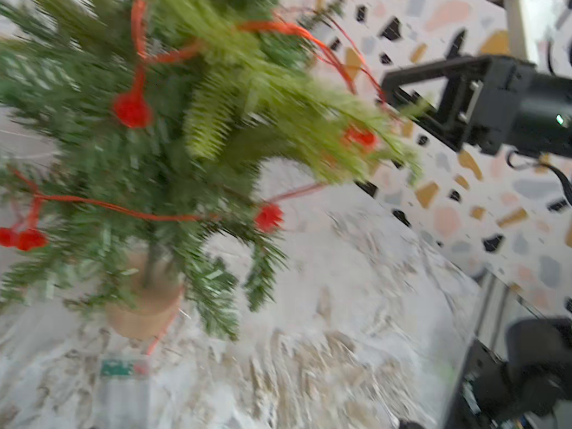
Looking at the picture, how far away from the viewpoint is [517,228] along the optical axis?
71.6 centimetres

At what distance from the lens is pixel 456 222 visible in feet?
2.525

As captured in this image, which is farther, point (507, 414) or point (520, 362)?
point (507, 414)

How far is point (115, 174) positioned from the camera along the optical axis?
214 millimetres

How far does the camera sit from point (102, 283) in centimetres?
24.6

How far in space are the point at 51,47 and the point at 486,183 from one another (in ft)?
2.362

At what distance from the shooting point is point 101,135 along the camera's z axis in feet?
0.666

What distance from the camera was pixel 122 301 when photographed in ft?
0.821

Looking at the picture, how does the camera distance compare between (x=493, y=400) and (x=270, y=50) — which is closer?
(x=270, y=50)

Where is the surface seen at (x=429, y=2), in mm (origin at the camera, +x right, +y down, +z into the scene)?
(248, -345, 692)

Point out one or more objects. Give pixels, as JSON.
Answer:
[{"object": "tan pot", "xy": [143, 315]}]

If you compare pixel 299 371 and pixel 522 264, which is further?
pixel 522 264

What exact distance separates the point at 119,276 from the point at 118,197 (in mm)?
59

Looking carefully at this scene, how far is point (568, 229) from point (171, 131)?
0.724m

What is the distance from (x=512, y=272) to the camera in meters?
0.743

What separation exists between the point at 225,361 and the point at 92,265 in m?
0.216

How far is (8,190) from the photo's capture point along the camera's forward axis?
8.16 inches

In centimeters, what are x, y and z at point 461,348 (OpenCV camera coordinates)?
(27.0, 19.8, 58.7)
